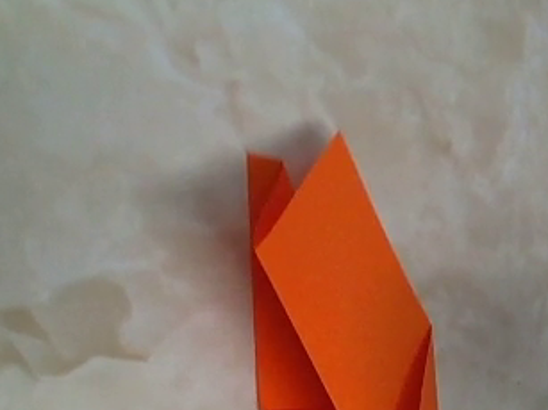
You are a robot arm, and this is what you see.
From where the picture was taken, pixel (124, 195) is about 23.1 centimetres away.
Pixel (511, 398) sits 34.0 centimetres from the camera.
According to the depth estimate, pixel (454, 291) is 33.2 centimetres from the camera.
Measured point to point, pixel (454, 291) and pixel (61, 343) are 19.6 centimetres apart.
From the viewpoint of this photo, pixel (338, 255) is 25.2 centimetres away.
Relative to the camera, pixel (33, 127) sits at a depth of 21.8 centimetres.
